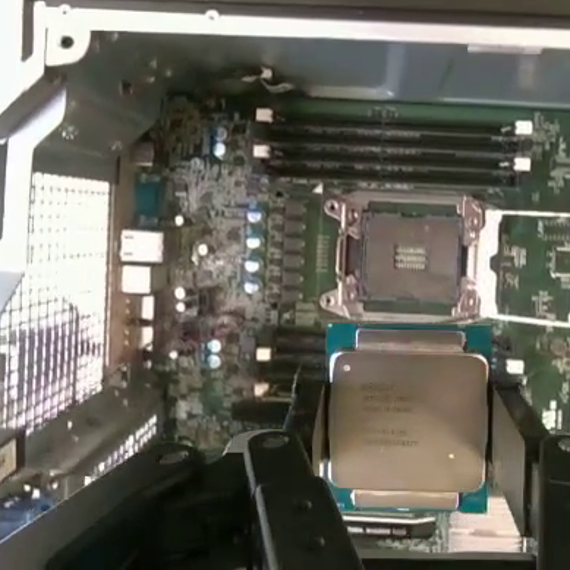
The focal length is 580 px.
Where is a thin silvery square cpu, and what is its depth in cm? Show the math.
Location: (406, 421)
Edges: (405, 507), (408, 327)
Size in pixels = sqrt((408 - 405)**2 + (507 - 327)**2) = 180 px
True size ~ 4.8 cm
Depth = focal length * true size / size in pixels = 580 * 4.8 / 180 = 15.5 cm
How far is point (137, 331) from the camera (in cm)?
32.9
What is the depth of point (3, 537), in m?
0.221
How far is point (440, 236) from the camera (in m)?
0.341
